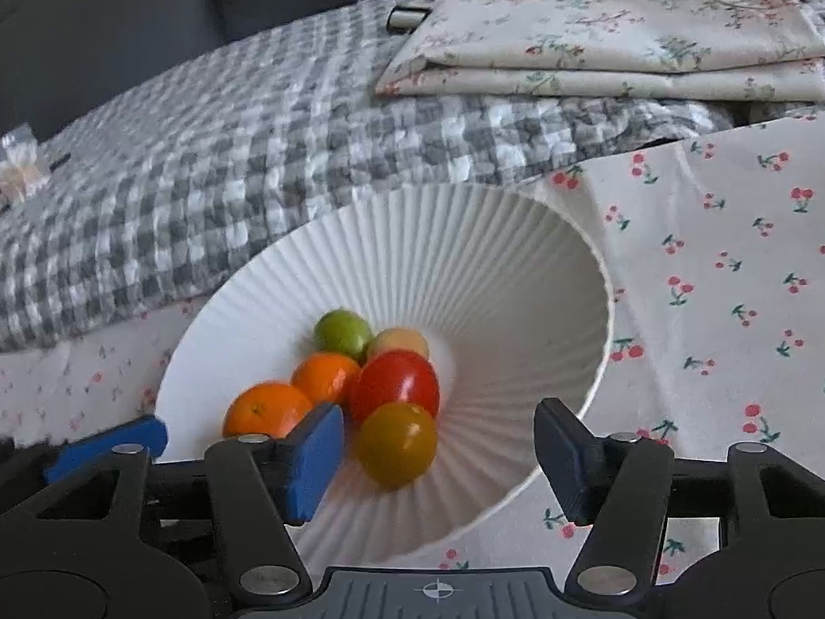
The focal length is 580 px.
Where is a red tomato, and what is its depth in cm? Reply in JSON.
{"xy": [398, 375], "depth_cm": 22.9}
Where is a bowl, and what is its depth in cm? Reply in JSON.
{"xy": [505, 288], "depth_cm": 26.8}
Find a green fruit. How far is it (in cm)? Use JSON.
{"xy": [342, 331], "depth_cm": 27.2}
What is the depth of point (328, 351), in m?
0.271
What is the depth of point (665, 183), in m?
0.295
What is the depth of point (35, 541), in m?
0.055
